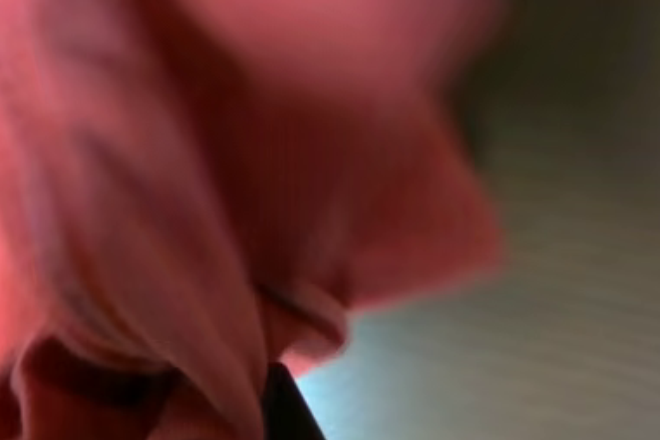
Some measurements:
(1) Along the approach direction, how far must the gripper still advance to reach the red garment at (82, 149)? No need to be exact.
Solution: Roughly 5 centimeters ahead of the tips.
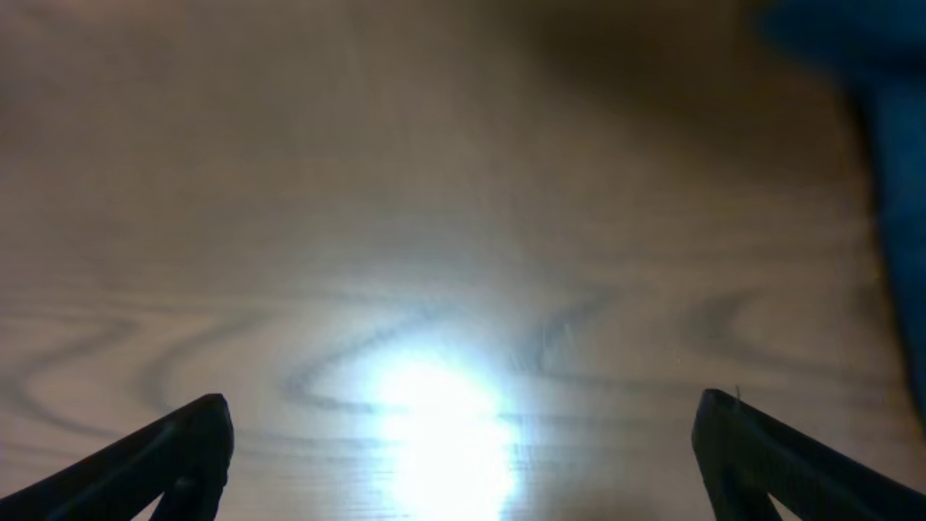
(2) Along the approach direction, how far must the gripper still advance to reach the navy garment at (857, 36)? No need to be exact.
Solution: Roughly 17 centimeters ahead of the tips.
